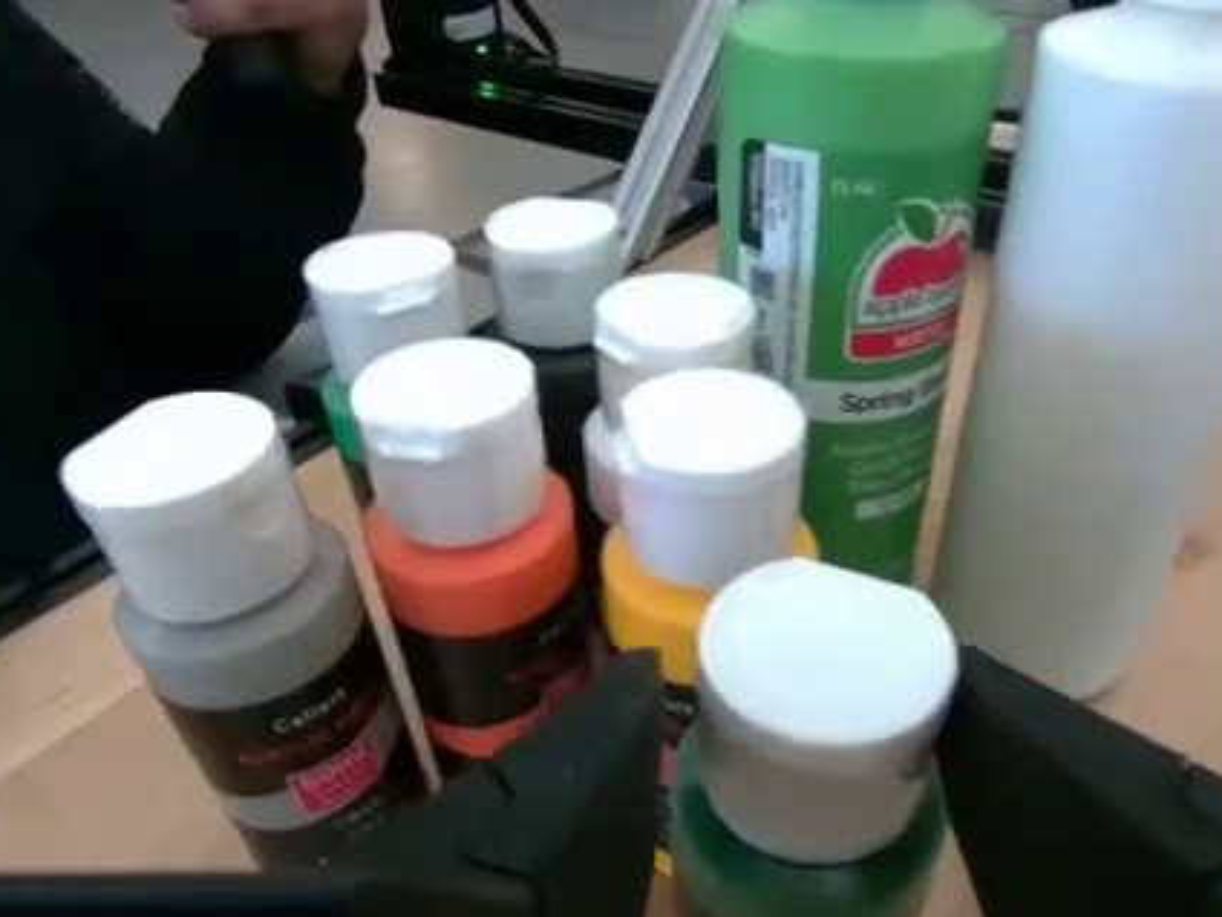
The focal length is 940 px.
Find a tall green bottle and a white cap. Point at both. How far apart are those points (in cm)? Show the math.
Tall green bottle: at (860, 275), depth: about 16.6 cm
White cap: at (822, 693), depth: about 9.4 cm
Difference across the image: about 6.3 cm
Depth difference = 16.6 - 9.4 = 7.2 cm
Total distance = sqrt(difference across the image^2 + depth difference^2) = sqrt(6.3^2 + 7.2^2) = 9.6 cm
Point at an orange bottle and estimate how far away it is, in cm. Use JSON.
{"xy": [471, 549], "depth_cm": 14.5}
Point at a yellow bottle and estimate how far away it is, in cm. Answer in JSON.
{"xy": [687, 563], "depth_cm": 13.2}
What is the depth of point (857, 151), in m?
0.153
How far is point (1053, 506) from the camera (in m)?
0.183
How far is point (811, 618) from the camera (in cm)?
10.1
